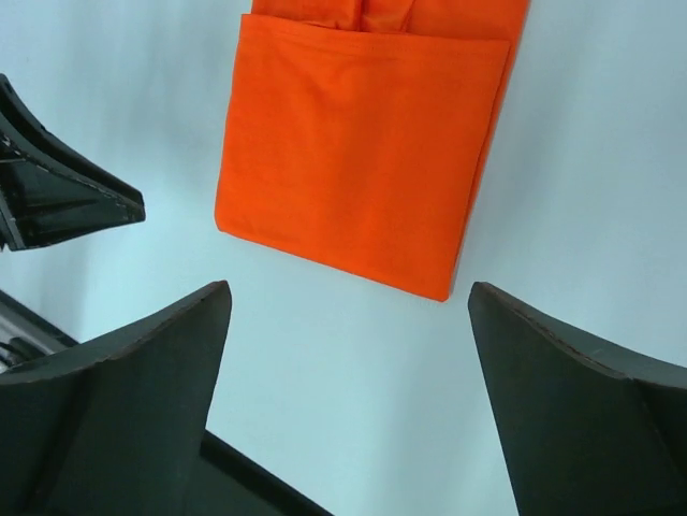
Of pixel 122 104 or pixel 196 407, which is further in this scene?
pixel 122 104

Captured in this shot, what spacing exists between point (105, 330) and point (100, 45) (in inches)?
14.24

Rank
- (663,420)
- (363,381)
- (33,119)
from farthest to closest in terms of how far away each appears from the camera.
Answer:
(363,381)
(33,119)
(663,420)

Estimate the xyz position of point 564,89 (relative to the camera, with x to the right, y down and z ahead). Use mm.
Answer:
(157, -129, 299)

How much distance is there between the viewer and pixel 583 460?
0.085 m

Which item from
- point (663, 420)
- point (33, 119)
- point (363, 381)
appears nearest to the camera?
point (663, 420)

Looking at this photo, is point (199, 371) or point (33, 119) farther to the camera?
point (33, 119)

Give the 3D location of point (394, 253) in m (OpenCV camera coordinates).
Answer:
(0.037, -0.010, 0.349)

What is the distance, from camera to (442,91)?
324 mm

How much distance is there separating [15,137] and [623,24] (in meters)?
0.423

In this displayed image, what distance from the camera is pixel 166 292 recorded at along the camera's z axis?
1.575 ft

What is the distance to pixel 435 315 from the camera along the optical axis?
13.69 inches

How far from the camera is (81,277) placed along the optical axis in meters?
0.551

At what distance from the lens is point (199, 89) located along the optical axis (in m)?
0.444

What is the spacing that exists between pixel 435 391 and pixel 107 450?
30.4cm

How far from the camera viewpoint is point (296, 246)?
0.390m

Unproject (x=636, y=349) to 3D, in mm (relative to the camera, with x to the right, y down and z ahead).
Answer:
(201, 59, 289)

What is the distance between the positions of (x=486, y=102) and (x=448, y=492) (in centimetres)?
32.1

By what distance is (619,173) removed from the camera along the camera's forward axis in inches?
11.32

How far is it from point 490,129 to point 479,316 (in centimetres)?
21.6

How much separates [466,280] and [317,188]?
0.153m

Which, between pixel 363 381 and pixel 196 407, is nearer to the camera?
pixel 196 407

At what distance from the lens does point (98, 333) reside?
538 mm
